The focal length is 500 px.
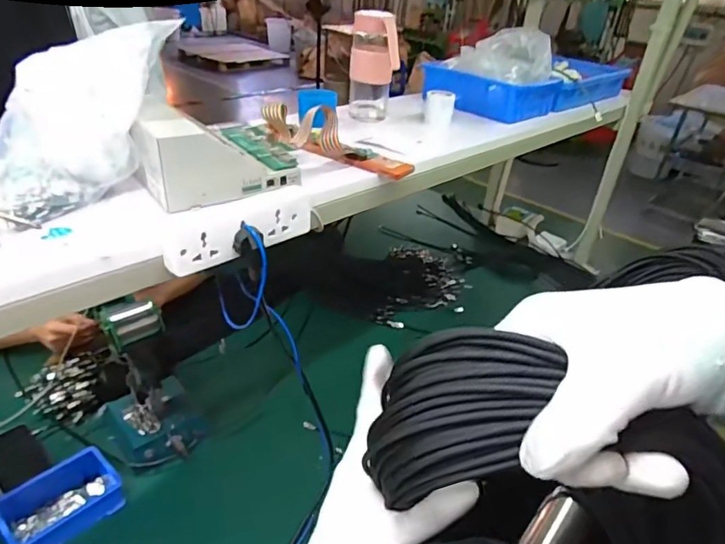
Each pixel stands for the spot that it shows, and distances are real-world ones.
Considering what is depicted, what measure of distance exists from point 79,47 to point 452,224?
127.6 centimetres

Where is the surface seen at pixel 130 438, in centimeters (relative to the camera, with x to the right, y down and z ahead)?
(-37.9, 27.2, 81.3)

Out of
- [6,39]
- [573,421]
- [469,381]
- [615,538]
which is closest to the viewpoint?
[573,421]

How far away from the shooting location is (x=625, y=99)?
1234 millimetres

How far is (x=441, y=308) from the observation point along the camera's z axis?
4.144 ft

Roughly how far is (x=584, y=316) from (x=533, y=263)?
1307 millimetres

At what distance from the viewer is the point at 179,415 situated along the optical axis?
0.85m

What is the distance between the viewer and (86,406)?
89.8 cm

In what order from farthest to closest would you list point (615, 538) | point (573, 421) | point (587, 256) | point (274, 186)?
point (587, 256) → point (274, 186) → point (615, 538) → point (573, 421)

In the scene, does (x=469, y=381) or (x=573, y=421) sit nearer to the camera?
(x=573, y=421)

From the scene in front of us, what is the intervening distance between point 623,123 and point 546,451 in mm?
1296

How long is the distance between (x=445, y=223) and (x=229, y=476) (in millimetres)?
1063

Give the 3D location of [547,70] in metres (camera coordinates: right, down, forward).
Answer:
(0.372, -0.406, 1.014)

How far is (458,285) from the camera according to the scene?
1320 mm

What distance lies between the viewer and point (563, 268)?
142.9 cm

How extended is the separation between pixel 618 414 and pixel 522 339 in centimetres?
5.2

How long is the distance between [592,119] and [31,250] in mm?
996

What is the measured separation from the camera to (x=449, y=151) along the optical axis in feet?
3.17

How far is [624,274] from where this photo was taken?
0.55 m

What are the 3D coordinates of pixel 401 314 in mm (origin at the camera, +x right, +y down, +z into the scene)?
(95, 103, 1226)

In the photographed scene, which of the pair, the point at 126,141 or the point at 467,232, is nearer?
the point at 126,141

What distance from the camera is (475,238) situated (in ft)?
5.19

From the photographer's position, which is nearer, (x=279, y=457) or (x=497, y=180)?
(x=279, y=457)
